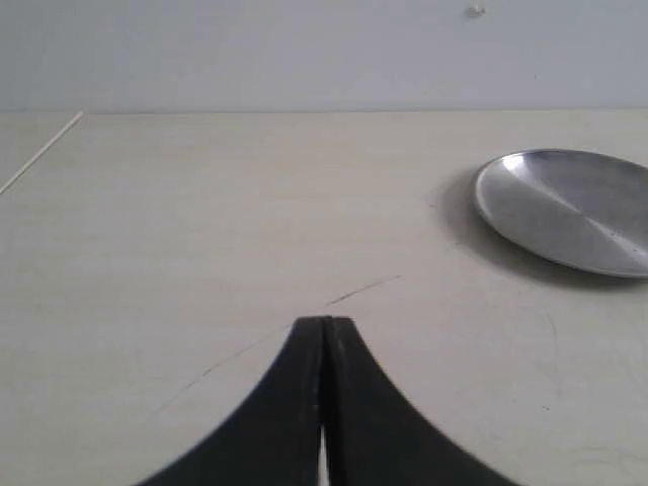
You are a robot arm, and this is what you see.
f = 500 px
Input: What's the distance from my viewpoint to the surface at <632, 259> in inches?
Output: 16.1 inches
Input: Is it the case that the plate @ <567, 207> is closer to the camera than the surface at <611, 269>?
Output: no
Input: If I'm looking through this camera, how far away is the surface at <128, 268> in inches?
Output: 16.4 inches
